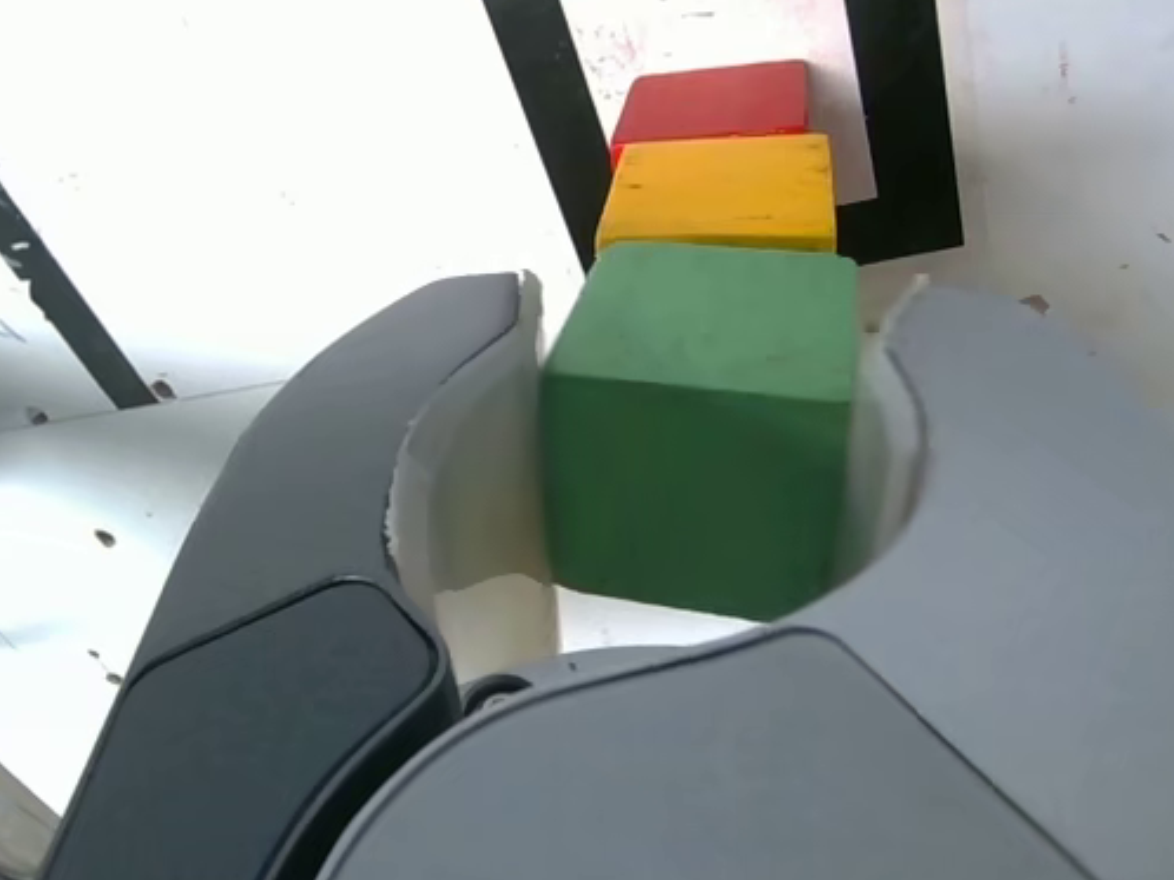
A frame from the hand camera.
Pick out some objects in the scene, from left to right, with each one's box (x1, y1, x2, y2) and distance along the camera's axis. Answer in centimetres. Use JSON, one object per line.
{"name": "yellow wooden block", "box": [596, 134, 835, 252], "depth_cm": 15.5}
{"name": "red block", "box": [611, 61, 809, 168], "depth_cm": 20.0}

